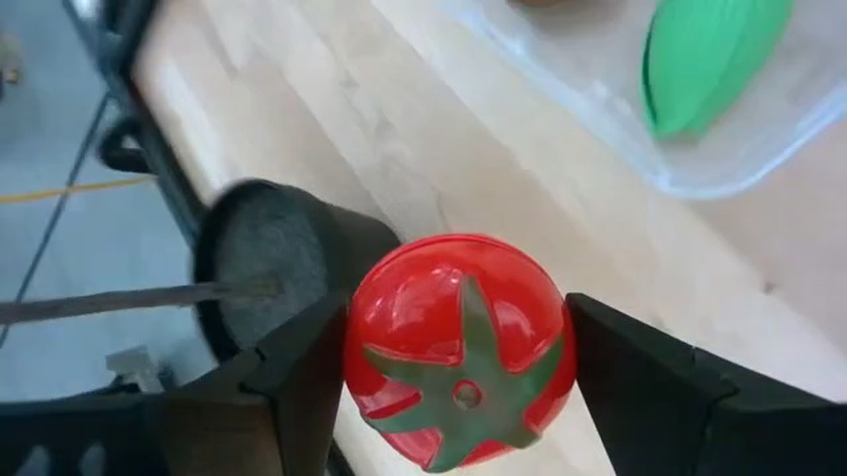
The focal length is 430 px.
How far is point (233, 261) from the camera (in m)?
0.265
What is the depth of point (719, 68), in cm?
17.0
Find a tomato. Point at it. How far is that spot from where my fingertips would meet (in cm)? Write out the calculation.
Where the fingertips would meet: pixel (466, 317), depth ≈ 11.0 cm
Tomato: pixel (459, 356), depth ≈ 8.2 cm
Ahead = object depth − fingertip depth = 8.2 − 11.0 = -2.8 cm
Right of the fingertips ≈ -0.4 cm
Down from the fingertips ≈ 0.3 cm
Straight-line distance = √(ahead² + right² + down²) = √((-2.8)² + (-0.4)² + 0.3²) = 2.8 cm
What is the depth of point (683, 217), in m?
0.211
